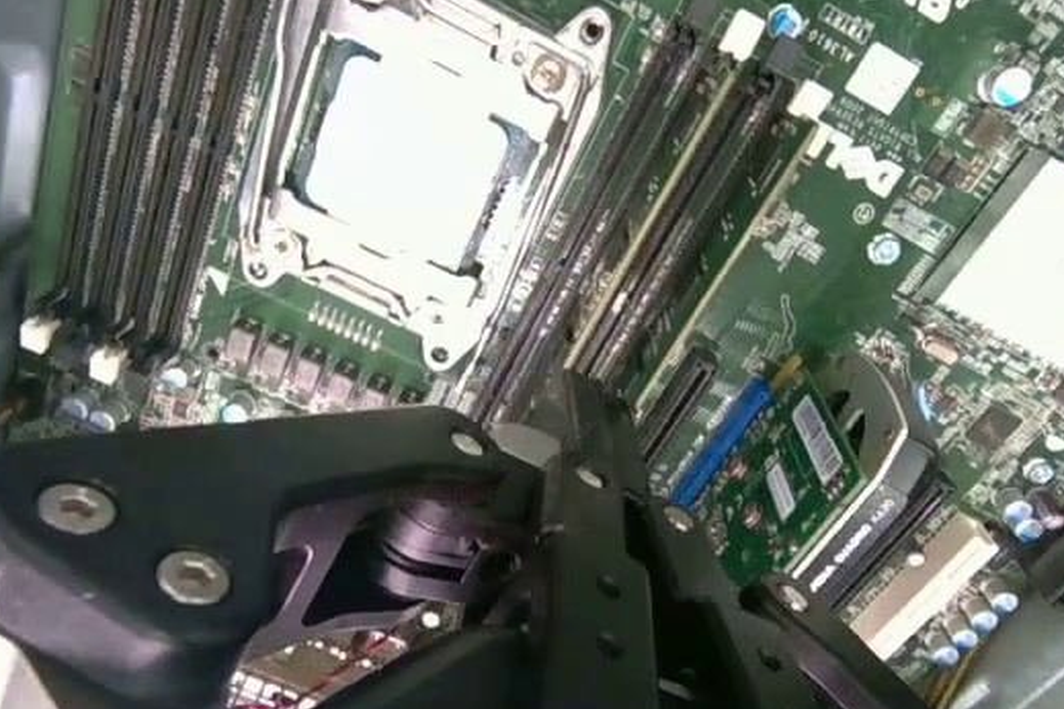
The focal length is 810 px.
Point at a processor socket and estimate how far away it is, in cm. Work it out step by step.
Pixel: (423, 128)
Edges: (256, 130), (554, 197)
Size in pixels = √((554 - 256)² + (197 - 130)²) = 305 px
True size ≈ 7.8 cm
Distance = focal length · true size / size in pixels = 810 · 7.8 / 305 = 20.7 cm
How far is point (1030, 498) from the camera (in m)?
0.244
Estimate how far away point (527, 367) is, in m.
0.237
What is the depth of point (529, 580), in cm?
9.7
